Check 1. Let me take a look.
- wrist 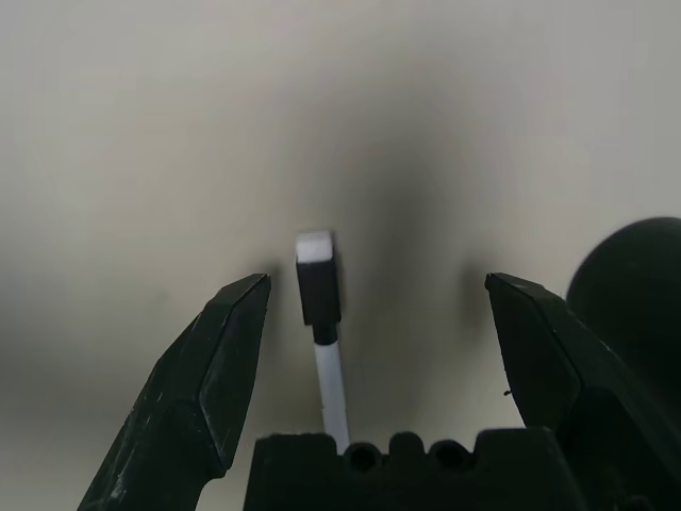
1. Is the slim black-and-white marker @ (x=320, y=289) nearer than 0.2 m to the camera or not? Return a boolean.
true
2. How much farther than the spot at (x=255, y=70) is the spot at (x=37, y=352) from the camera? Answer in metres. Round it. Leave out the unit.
0.03
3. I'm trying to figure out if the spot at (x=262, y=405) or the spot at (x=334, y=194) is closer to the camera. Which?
spot at (x=334, y=194)
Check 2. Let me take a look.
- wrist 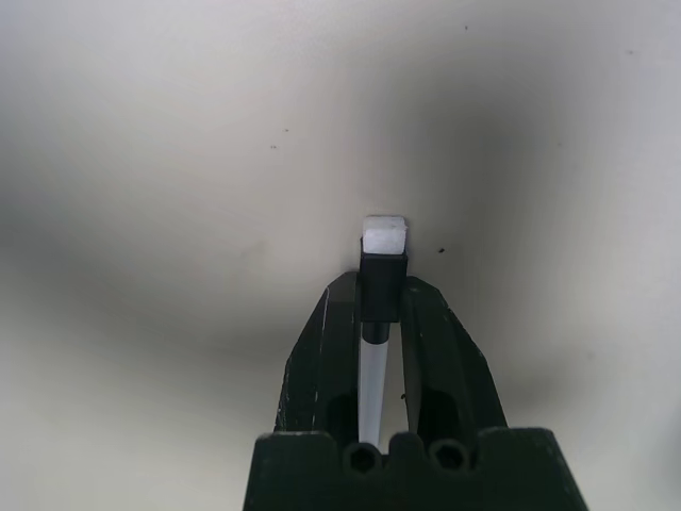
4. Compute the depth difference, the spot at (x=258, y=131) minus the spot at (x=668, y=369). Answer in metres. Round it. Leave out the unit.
-0.04
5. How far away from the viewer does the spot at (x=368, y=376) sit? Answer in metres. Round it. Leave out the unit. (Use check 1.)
0.18
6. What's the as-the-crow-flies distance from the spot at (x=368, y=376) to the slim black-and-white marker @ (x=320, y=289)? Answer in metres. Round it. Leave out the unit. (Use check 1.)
0.06
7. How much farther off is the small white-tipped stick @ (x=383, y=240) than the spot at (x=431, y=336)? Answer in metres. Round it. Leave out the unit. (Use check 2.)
0.03
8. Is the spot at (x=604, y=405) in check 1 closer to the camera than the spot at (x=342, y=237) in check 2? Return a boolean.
true
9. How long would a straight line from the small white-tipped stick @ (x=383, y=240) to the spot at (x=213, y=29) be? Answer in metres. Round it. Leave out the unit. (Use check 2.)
0.07
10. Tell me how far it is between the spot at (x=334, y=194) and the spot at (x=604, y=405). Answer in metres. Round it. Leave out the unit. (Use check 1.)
0.10
